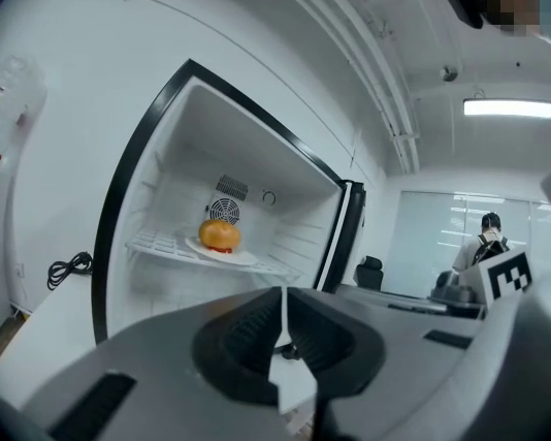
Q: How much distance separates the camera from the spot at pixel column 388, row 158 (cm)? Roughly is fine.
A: 238 cm.
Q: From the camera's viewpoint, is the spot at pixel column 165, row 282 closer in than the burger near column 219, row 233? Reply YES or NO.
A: NO.
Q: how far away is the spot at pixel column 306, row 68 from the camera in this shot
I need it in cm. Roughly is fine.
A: 104 cm.
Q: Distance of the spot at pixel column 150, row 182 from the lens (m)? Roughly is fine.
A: 0.20 m.
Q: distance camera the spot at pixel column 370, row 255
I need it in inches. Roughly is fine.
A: 93 in.
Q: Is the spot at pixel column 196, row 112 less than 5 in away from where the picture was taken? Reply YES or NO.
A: NO.
